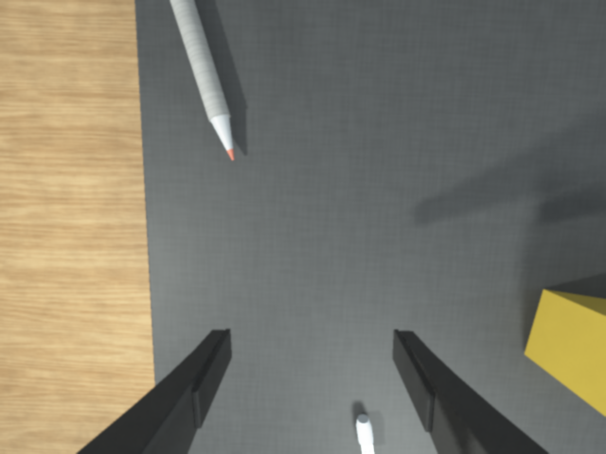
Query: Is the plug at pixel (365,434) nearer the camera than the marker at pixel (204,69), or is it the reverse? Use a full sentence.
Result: Comparing the plug at pixel (365,434) and the marker at pixel (204,69), the smaller distance from the camera belongs to the marker.
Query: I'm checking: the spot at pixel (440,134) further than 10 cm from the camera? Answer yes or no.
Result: yes
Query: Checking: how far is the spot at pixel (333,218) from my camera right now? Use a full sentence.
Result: The image puts the spot at pixel (333,218) at a depth of 19.9 cm.
